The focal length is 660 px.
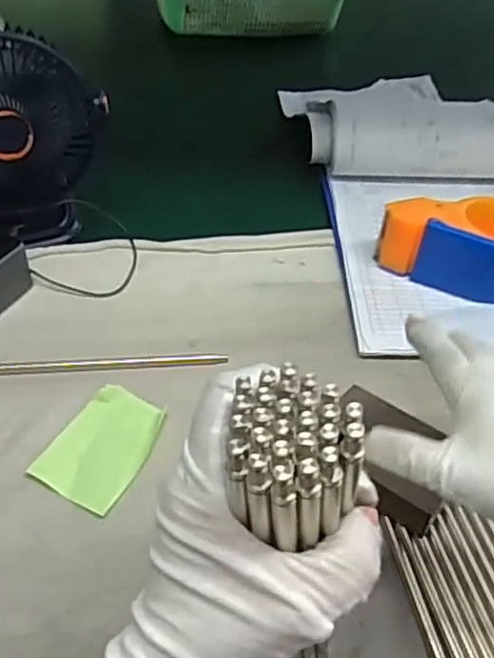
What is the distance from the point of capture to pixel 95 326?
55.7 cm

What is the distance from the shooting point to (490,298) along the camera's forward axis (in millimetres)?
573

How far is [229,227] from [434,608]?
0.41 m

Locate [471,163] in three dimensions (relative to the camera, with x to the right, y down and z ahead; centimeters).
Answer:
(23.0, -16.9, 68.7)

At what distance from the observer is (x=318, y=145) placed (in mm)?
695

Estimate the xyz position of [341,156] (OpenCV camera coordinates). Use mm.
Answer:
(96, -175, 680)

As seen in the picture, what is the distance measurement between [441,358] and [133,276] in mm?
322

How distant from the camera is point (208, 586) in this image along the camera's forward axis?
20.7 centimetres

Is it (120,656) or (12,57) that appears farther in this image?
(12,57)

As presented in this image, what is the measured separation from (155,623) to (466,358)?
0.729ft

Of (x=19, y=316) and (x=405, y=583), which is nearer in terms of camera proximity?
(x=405, y=583)

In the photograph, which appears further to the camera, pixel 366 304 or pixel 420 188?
pixel 420 188

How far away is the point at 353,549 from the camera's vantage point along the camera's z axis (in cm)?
21.2

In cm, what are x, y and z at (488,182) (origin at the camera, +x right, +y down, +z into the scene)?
(25.9, -15.6, 71.7)

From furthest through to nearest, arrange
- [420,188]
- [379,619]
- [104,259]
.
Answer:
[420,188]
[104,259]
[379,619]

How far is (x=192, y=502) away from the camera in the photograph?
0.21 metres

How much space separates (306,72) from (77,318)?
712 mm

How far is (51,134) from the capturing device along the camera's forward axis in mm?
578

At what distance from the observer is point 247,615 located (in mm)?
202

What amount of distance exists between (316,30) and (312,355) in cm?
65.9

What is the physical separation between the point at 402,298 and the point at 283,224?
157mm

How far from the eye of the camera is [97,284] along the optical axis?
587 millimetres

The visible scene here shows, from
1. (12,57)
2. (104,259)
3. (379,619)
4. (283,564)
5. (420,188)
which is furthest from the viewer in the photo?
(420,188)
